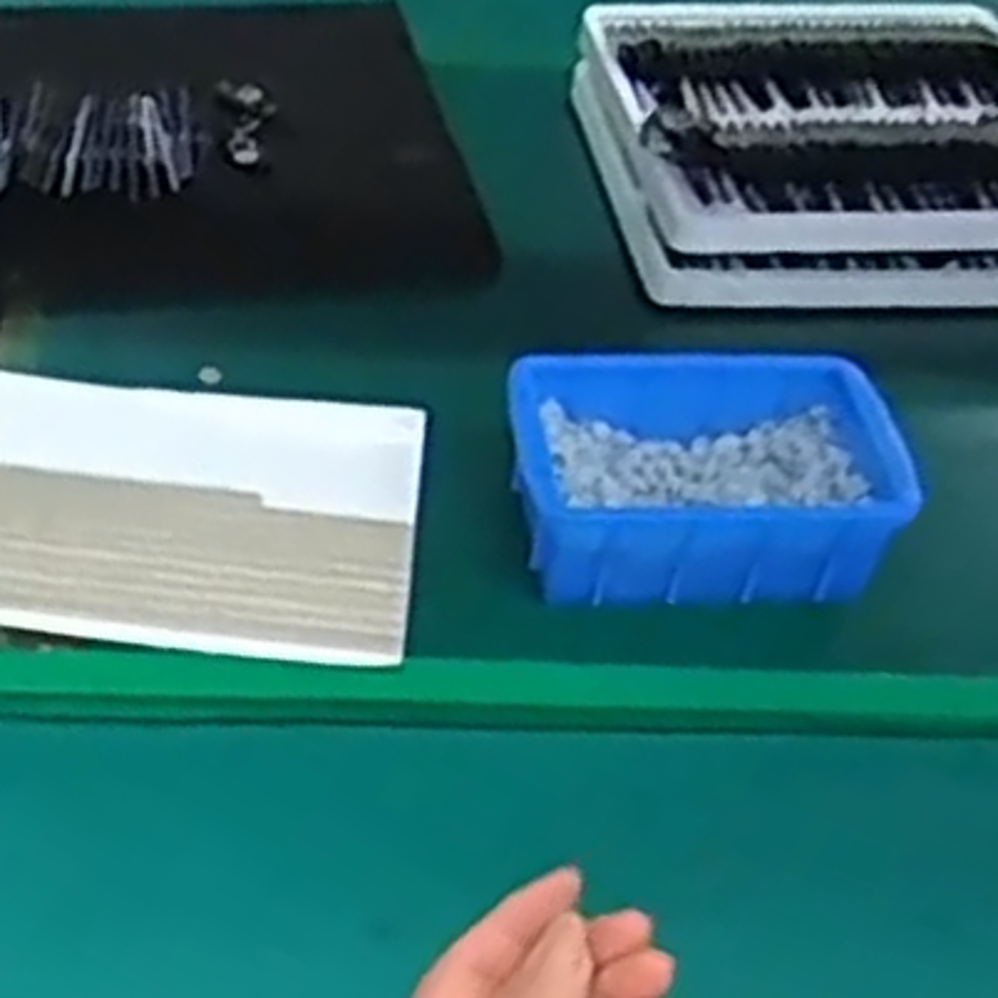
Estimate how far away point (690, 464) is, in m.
0.645
